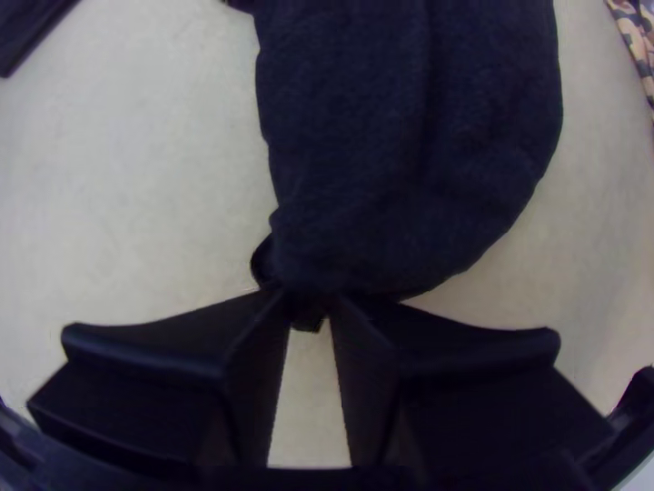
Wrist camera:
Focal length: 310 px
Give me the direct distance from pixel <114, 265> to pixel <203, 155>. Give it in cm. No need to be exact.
About 7 centimetres
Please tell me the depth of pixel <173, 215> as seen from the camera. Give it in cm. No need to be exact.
About 13 centimetres
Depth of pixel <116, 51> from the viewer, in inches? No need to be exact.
About 5 inches
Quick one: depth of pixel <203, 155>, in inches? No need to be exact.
About 5 inches
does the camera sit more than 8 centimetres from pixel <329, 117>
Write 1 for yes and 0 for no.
1
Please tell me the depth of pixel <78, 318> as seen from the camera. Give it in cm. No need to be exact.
About 13 centimetres
